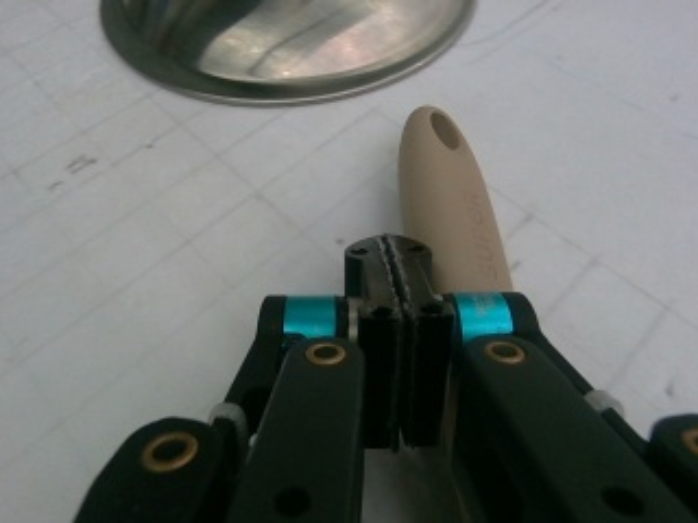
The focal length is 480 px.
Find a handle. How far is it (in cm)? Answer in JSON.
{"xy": [450, 221], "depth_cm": 9.2}
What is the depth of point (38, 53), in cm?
17.2
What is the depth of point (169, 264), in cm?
12.2
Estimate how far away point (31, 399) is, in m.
0.105
